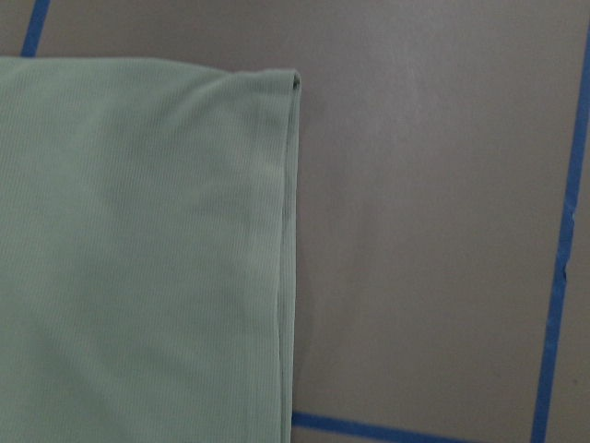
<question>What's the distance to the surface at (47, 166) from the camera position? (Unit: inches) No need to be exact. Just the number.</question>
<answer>11</answer>
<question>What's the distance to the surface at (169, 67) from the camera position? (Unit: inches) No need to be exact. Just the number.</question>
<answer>12</answer>
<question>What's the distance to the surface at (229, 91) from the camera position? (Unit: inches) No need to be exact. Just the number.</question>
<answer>12</answer>
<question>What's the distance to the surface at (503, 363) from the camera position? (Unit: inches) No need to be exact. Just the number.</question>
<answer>12</answer>
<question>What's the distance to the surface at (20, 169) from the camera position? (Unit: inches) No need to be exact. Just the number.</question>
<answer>11</answer>
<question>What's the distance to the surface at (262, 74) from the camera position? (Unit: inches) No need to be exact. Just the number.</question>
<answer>12</answer>
